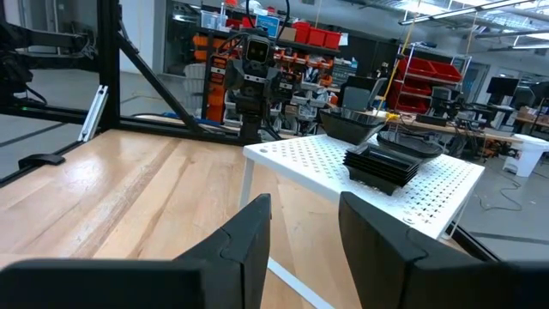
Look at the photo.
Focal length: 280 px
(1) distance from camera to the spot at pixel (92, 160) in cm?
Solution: Approximately 44.5 cm.
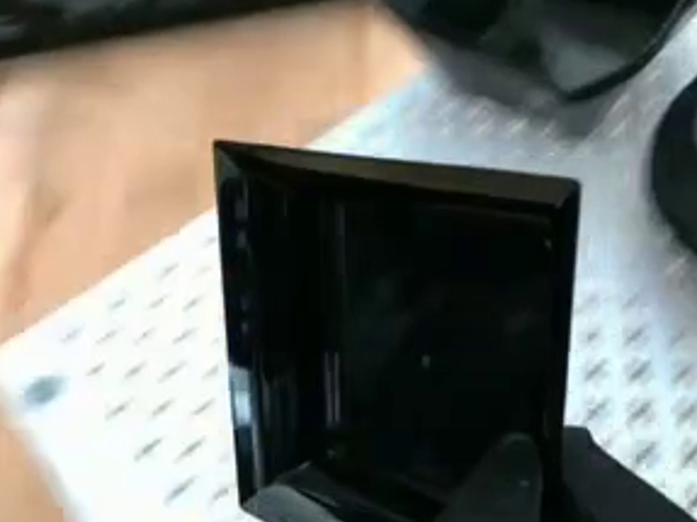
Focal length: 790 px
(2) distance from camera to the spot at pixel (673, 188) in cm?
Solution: Approximately 18.9 cm.
